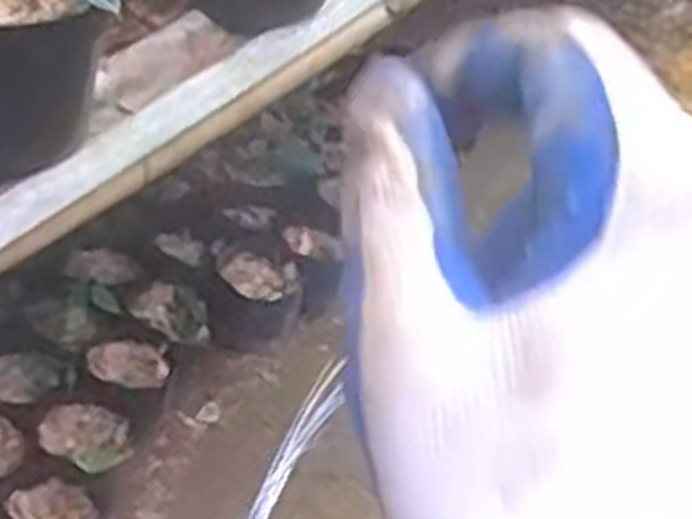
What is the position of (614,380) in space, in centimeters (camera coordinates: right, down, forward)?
(4.2, 1.9, 19.6)

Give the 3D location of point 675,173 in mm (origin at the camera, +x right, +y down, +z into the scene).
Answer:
(53, -14, 204)

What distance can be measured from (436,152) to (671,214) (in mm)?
52

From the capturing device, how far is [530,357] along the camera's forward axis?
0.202 meters

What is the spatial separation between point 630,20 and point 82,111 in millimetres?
1372

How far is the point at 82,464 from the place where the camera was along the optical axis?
3.615 ft

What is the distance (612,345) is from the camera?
0.198m

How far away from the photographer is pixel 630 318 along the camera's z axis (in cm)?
19.9

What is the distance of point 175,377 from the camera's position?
4.092ft

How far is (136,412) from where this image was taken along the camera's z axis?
123.4 centimetres

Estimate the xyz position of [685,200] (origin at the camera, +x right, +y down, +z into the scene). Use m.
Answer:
(0.054, -0.010, 0.202)

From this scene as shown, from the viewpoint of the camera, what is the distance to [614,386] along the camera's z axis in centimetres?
19.6

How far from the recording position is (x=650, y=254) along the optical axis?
0.200 metres

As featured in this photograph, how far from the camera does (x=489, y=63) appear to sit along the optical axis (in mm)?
251
